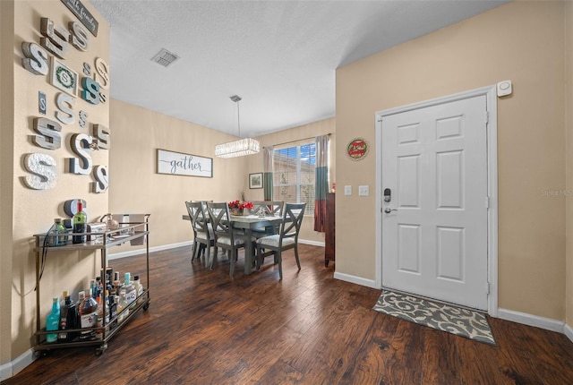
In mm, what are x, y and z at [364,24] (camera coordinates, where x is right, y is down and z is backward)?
(779, -1670, -2105)

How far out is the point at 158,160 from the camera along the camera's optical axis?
4.22 m

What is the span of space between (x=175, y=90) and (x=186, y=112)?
0.89m

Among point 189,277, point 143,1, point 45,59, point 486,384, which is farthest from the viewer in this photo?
point 189,277

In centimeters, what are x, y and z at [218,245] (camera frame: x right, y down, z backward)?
(-94, 74, -295)

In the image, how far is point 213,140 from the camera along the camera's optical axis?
527cm

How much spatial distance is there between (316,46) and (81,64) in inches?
86.8

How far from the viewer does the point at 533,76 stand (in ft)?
5.74

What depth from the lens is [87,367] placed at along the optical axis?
129cm

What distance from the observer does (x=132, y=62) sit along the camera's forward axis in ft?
8.86

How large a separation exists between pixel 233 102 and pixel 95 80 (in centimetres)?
220

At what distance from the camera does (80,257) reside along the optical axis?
170cm

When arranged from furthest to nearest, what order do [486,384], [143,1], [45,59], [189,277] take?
[189,277] → [143,1] → [45,59] → [486,384]

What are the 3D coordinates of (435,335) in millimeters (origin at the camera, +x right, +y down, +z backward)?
(1135, 1087, -1611)

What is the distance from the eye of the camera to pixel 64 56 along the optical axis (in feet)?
5.08

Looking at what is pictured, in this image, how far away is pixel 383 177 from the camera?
7.95ft

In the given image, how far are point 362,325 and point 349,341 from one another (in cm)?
25

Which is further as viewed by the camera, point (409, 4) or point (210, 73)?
point (210, 73)

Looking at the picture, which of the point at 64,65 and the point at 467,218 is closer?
the point at 64,65

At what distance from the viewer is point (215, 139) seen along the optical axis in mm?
5312

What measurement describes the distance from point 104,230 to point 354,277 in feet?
8.31

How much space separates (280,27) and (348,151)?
1.53 metres

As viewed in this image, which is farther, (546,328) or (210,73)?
(210,73)
